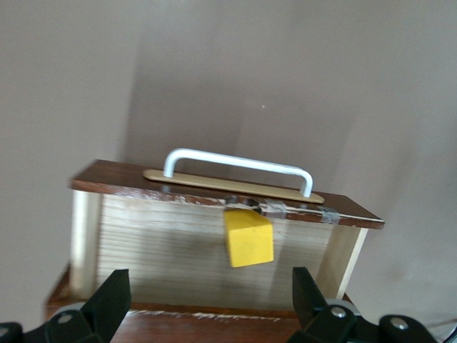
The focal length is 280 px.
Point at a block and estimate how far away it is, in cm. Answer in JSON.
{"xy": [248, 229], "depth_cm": 29.9}
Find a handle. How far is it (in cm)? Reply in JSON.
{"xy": [178, 153], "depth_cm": 28.4}
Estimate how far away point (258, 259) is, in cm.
31.3
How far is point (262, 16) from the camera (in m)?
0.39
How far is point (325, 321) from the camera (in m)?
0.10
